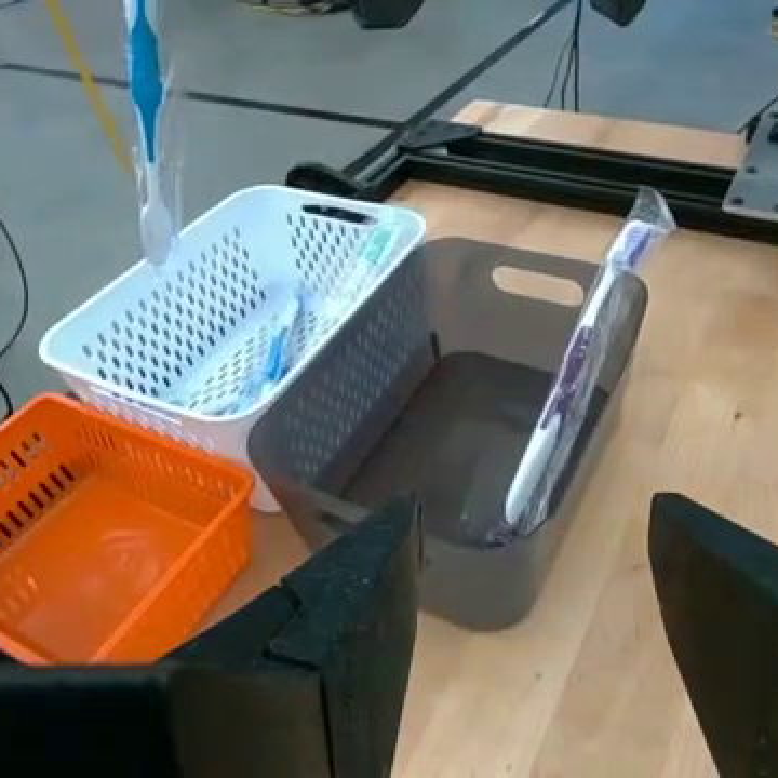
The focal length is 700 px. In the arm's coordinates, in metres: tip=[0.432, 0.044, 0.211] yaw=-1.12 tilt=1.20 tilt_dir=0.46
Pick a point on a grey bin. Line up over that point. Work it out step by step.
Grey bin: pixel (441, 467)
Spot straight below the gripper: below the picture
Gap right in the picture: about -0.031 m
Gap up in the picture: about 0.200 m
Picture right, in the arm's axes = (cos(yaw), sin(yaw)) = (cos(-1.12), sin(-1.12)) = (0.436, -0.900)
Picture up, in the arm's axes = (-sin(yaw), cos(yaw)) = (0.900, 0.436)
Move = gap right * picture right + gap up * picture up = -0.031 * (0.436, -0.900) + 0.200 * (0.900, 0.436) = (0.166, 0.115) m
Goal = tip + move = (0.432, 0.044) + (0.166, 0.115) = (0.598, 0.159) m
Length of the move = sqrt(0.166^2 + 0.115^2) = 0.202 m
Lined up to begin with (within 0.02 m)? 0.202 >= 0.02, so no
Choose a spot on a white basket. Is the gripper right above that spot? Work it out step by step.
White basket: pixel (236, 325)
Spot straight below the gripper: below the picture
Gap right in the picture: about -0.175 m
Gap up in the picture: about 0.326 m
Picture right, in the arm's axes = (cos(yaw), sin(yaw)) = (cos(-1.12), sin(-1.12)) = (0.436, -0.900)
Picture up, in the arm's axes = (-sin(yaw), cos(yaw)) = (0.900, 0.436)
Move = gap right * picture right + gap up * picture up = -0.175 * (0.436, -0.900) + 0.326 * (0.900, 0.436) = (0.217, 0.300) m
Goal = tip + move = (0.432, 0.044) + (0.217, 0.300) = (0.649, 0.344) m
Length of the move = sqrt(0.217^2 + 0.300^2) = 0.370 m
Lined up (within 0.02 m)? 0.370 >= 0.02, so no
